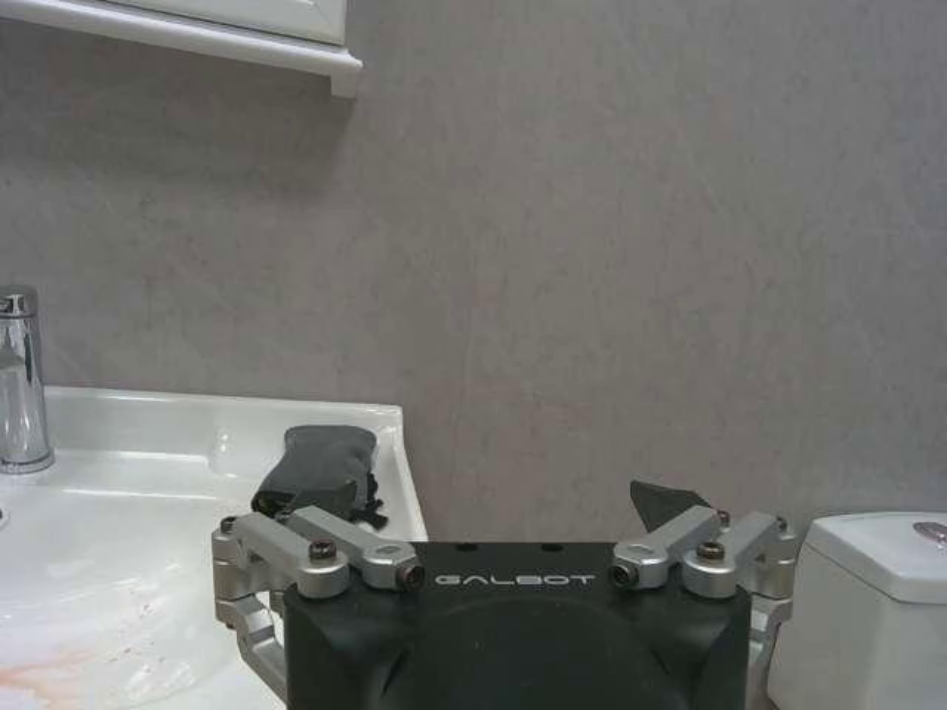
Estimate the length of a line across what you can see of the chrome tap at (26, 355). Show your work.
Actual span ≈ 19.0 cm
Opposite edges: (26, 287), (26, 472)
Span in the image = 472 − 287 = 185 px
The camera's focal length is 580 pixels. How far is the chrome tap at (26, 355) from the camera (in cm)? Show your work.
Depth = focal length × actual span ÷ span in the image = 580 × 19.0 ÷ 185 = 59.6 cm
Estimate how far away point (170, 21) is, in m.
0.50
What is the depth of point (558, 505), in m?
0.82
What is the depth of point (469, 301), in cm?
72.4
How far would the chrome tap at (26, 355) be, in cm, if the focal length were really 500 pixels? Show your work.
Depth = focal length × actual span ÷ span in the image = 500 × 19.0 ÷ 185 = 51.4 cm
